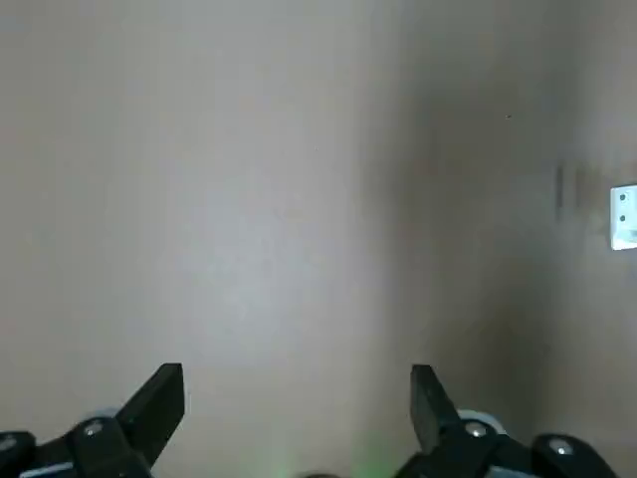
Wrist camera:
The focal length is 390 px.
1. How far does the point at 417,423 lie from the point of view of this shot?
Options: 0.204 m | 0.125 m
0.125 m
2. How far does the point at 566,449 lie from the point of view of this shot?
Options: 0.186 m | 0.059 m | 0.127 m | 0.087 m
0.087 m
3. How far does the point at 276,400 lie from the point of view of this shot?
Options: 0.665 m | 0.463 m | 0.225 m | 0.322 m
0.665 m
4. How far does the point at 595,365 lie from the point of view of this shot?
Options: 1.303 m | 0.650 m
0.650 m
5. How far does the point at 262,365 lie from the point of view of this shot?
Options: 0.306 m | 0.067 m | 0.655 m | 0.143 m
0.655 m
